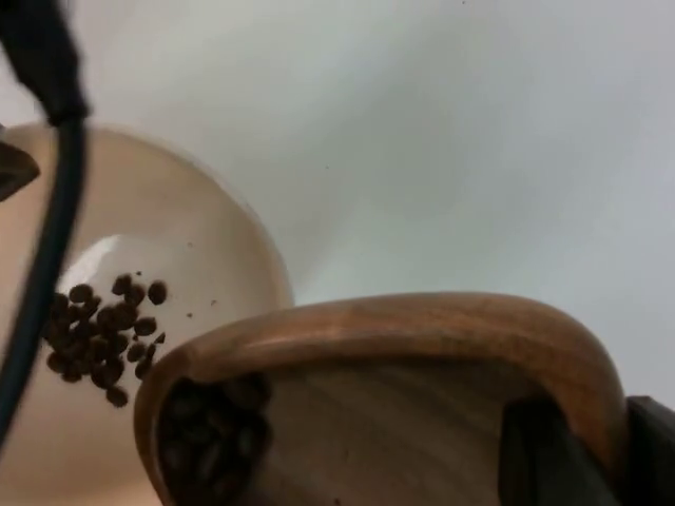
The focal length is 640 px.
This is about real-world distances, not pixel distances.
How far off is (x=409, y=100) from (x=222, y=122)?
0.10m

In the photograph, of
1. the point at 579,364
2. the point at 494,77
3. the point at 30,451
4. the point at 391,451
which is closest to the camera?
the point at 579,364

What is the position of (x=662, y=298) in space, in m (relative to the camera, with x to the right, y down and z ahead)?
(0.181, 0.015, 0.360)

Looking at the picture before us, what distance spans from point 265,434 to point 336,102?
0.24 meters

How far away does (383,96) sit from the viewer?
345 mm

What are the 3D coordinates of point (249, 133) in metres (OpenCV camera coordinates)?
(-0.046, -0.073, 0.338)

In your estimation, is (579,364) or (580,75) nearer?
(579,364)

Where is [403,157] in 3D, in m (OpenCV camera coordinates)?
(0.036, -0.061, 0.346)

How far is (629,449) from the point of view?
0.372 feet

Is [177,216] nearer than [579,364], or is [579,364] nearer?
[579,364]

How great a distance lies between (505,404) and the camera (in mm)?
116

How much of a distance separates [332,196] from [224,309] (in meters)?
0.08

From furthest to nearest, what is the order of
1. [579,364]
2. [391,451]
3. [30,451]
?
[30,451], [391,451], [579,364]

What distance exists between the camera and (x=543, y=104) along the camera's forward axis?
1.158 ft

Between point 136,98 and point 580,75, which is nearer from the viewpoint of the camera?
point 136,98

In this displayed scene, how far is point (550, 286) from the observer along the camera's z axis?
354 mm

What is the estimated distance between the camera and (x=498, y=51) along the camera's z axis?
0.35 meters

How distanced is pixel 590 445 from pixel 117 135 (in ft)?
0.94

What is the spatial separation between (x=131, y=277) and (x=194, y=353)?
8.96 inches

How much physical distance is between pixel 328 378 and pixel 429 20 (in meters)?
0.27

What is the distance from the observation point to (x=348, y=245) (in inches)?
13.54

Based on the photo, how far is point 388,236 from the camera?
1.134ft

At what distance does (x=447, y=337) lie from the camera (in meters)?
0.10
